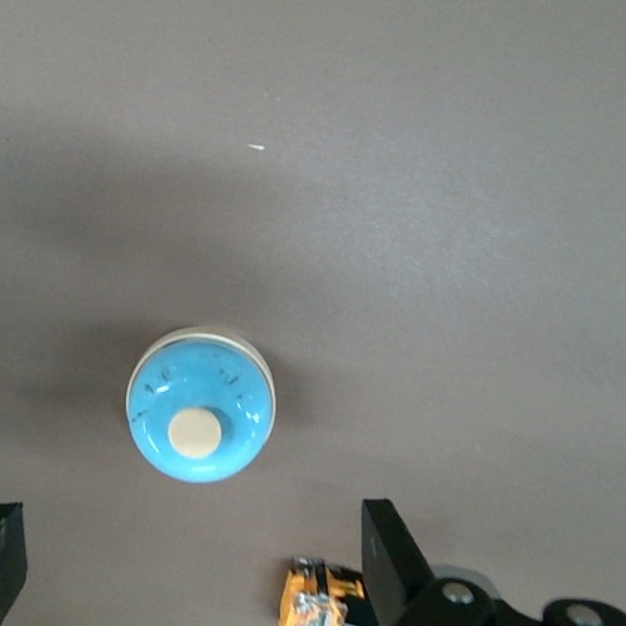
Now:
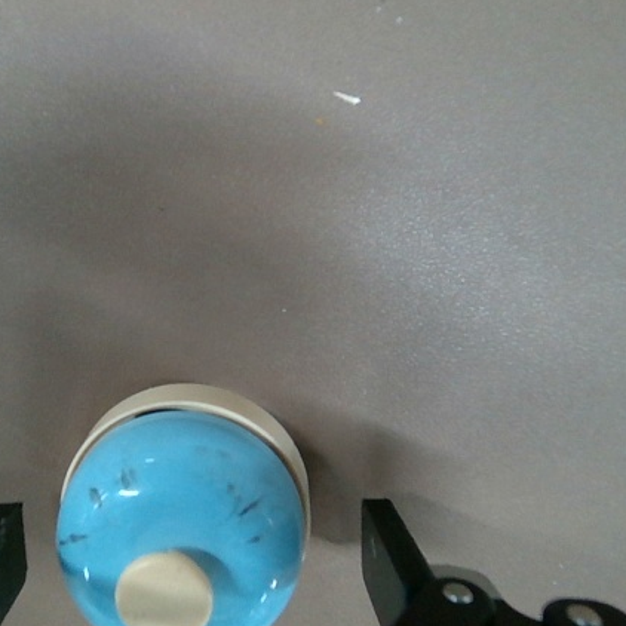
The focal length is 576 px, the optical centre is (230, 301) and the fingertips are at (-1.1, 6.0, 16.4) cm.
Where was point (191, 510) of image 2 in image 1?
[202, 385]
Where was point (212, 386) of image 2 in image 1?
[208, 326]
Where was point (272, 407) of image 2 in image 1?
[244, 333]
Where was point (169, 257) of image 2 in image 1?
[169, 254]
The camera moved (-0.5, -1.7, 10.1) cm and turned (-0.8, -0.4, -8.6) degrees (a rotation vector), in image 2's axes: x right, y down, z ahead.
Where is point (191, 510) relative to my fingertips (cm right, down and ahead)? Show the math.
In image 1: (202, 385)
Lens distortion: small
With the camera's turn undone = (202, 385) rotated by (0.8, 0.4, 8.6) degrees = (194, 372)
Disparity in y = 372 - 510 = -138 px
Pixels from centre = 372 - 301 = 71 px
Depth = (focal length * move down - pixels from centre * move ahead) / disparity = (576 * (-1.7) - 71 * 10.1) / (-138) = (-979.2 - 717.1) / (-138) = -1696.3 / (-138) = 12.3 cm
Right of the camera = (x - centre x) * depth / focal length = (191 - 230) * 12.3 / 576 = -0.8 cm
Down from the camera = (y - centre y) * depth / focal length = (510 - 301) * 12.3 / 576 = 4.5 cm
From the fingertips = (right, down, depth) - fingertips = (-0.8, 4.5, 12.3) - (-1.1, 6.0, 16.4) = (0.3, -1.5, -4.1) cm
Is that point where the fingertips would close? no
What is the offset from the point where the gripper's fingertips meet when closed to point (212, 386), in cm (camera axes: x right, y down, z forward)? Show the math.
In image 1: (208, 326)
Lens distortion: small
With the camera's turn undone = (208, 326) rotated by (0.8, 0.4, 8.6) degrees = (209, 315)
Disparity in y = 315 - 386 = -71 px
Pixels from centre = 315 - 301 = 14 px
Depth = (focal length * move down - pixels from centre * move ahead) / disparity = (576 * (-1.7) - 14 * 10.1) / (-71) = (-979.2 - 141.4) / (-71) = -1120.6 / (-71) = 15.8 cm
Right of the camera = (x - centre x) * depth / focal length = (212 - 230) * 15.8 / 576 = -0.5 cm
Down from the camera = (y - centre y) * depth / focal length = (386 - 301) * 15.8 / 576 = 2.3 cm
From the fingertips = (right, down, depth) - fingertips = (-0.5, 2.3, 15.8) - (-1.1, 6.0, 16.4) = (0.6, -3.7, -0.6) cm
Is that point where the fingertips would close? no
